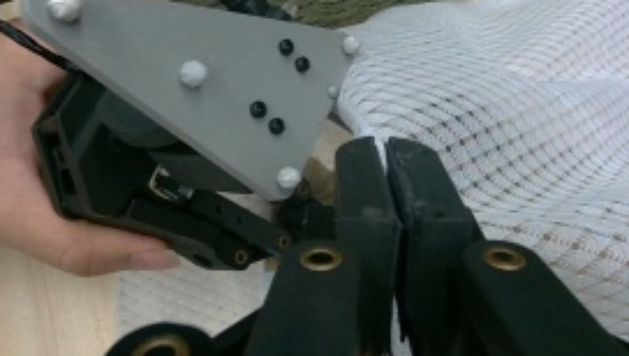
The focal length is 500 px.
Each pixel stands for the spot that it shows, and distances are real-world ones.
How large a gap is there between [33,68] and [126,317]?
0.432 feet

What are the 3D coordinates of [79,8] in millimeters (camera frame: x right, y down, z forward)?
(-46, -33, 98)

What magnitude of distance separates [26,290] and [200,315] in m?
0.09

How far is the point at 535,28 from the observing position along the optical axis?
0.917ft

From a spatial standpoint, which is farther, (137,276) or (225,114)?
(137,276)

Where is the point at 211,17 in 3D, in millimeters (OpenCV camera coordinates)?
(-24, -38, 118)

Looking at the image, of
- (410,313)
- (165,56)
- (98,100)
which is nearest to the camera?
(410,313)

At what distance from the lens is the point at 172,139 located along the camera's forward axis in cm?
14.2

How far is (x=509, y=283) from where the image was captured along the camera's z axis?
6.6 centimetres

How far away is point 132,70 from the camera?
0.11 m

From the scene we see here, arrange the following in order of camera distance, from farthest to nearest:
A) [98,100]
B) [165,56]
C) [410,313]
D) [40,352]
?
[40,352], [98,100], [165,56], [410,313]

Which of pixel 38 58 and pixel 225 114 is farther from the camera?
pixel 38 58

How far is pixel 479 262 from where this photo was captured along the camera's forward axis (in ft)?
0.23

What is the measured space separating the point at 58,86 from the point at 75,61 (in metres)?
0.08

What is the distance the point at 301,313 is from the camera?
6.2 cm

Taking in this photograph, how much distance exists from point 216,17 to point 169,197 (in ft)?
0.25

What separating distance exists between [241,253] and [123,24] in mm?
110

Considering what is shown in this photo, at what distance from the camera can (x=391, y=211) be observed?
81 millimetres

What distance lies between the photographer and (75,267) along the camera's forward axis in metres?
0.18

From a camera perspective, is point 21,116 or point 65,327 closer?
point 21,116

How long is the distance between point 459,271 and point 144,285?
0.696 ft

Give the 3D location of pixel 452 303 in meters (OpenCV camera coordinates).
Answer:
(0.021, 0.019, 0.078)

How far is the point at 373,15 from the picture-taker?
0.31 meters
